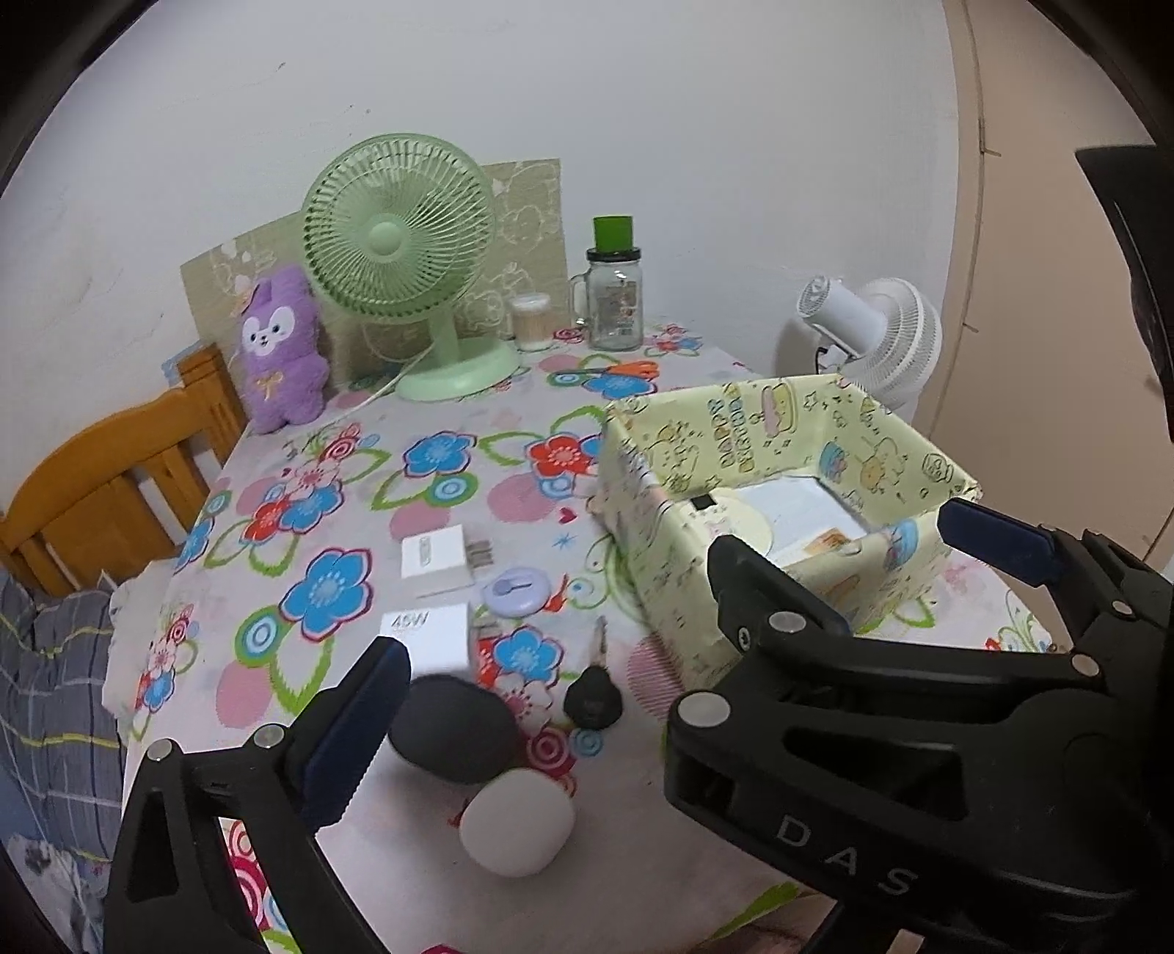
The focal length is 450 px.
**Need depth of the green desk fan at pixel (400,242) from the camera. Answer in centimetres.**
The depth is 35.2 cm.

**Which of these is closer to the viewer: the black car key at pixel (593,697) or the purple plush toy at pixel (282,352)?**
The black car key is closer to the camera.

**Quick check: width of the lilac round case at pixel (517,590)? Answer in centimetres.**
4.4 cm or so.

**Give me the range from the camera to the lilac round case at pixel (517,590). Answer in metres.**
About 0.279 m.

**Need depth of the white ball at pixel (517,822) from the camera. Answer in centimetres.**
About 16.7 cm.

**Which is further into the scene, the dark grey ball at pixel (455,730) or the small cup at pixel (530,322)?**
The small cup lies farther out.

